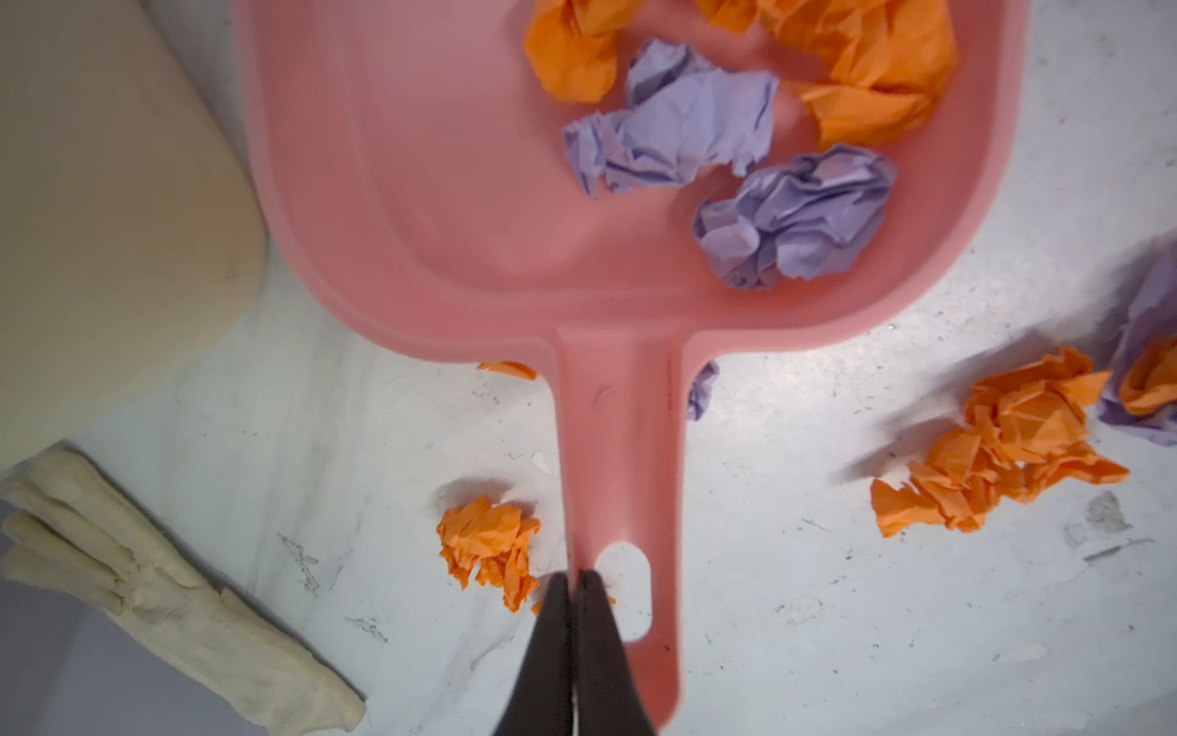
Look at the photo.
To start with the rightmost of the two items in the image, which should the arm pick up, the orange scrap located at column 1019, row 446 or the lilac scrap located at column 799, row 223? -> The orange scrap.
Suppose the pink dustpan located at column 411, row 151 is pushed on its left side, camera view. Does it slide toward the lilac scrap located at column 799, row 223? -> Yes.
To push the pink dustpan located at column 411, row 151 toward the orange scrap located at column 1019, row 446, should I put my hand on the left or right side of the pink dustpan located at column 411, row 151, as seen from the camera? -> Left.
